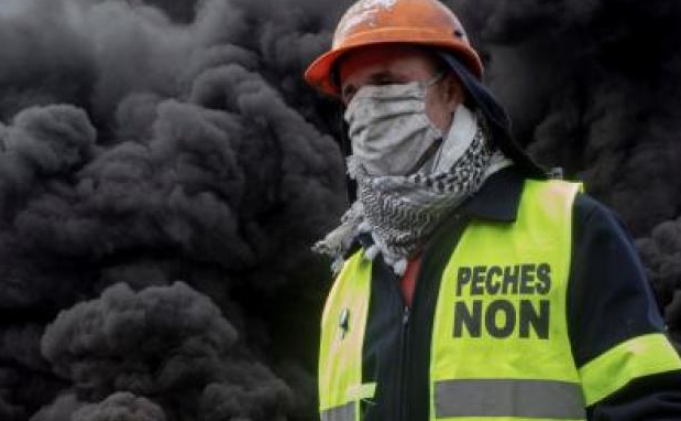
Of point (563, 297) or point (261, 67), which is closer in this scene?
point (563, 297)

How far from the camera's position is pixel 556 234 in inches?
76.9

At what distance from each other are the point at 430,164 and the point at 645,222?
2890cm

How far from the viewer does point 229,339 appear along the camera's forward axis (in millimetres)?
25207

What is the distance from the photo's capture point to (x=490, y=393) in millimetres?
1867

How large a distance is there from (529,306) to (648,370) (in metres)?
0.24

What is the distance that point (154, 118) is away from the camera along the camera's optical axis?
3071cm

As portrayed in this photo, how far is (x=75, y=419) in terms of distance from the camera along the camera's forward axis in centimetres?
2146

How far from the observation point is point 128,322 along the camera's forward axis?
23.7 metres

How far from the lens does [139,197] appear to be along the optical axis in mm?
27352

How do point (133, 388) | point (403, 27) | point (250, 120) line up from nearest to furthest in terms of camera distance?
point (403, 27) → point (133, 388) → point (250, 120)

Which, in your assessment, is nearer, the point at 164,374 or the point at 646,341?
the point at 646,341

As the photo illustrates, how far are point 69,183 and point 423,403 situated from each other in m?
27.1

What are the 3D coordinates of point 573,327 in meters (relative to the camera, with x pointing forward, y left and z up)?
(1.86, -0.38, -0.19)

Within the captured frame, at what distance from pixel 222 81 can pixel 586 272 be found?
28.2m

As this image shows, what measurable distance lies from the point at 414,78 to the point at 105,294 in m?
22.9

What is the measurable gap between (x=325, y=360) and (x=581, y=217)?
2.03 feet

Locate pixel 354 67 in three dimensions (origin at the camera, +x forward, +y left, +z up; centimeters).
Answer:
(239, -3, 29)

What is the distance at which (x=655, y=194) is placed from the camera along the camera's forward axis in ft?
98.8

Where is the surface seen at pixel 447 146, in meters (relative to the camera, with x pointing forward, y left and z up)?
(2.20, -0.20, 0.12)

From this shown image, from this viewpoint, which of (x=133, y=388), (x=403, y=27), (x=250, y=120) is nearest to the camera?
(x=403, y=27)

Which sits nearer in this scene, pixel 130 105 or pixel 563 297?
pixel 563 297

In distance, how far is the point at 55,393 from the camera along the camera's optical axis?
28181 millimetres
